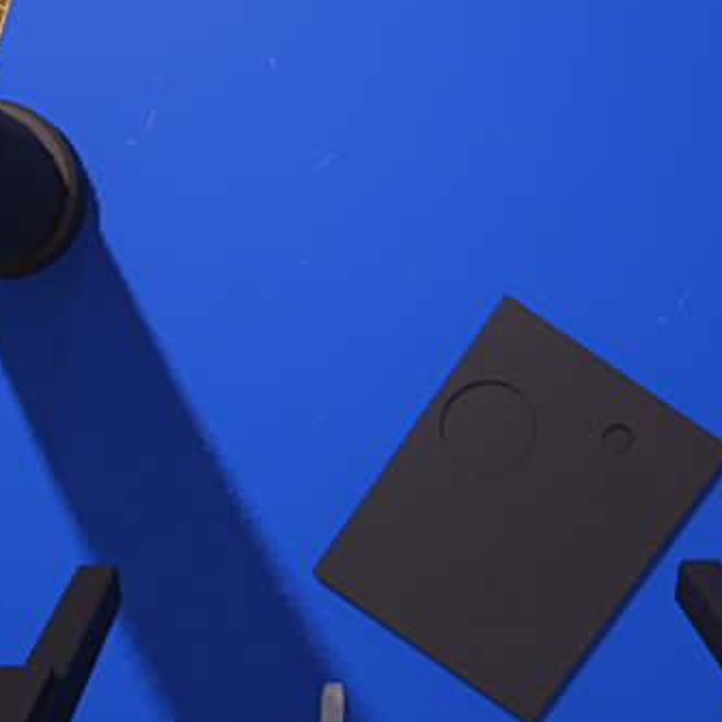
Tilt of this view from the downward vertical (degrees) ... 2°
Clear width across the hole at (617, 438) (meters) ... 0.015m
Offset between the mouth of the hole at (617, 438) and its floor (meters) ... 0.004m
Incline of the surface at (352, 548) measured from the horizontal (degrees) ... 0°
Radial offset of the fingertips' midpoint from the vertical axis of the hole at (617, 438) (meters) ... 0.119m
